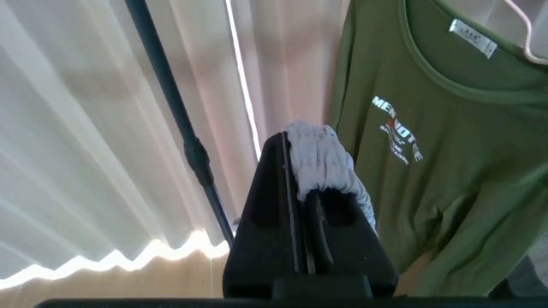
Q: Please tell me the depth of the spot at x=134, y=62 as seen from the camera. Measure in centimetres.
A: 52.4 centimetres
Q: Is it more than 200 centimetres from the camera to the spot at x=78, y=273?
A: no
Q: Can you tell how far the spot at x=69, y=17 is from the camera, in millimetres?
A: 450 millimetres
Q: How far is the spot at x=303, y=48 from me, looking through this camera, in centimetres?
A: 56.1 centimetres
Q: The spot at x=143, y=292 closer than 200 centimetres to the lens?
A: yes
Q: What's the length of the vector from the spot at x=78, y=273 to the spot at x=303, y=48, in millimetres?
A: 1182 millimetres
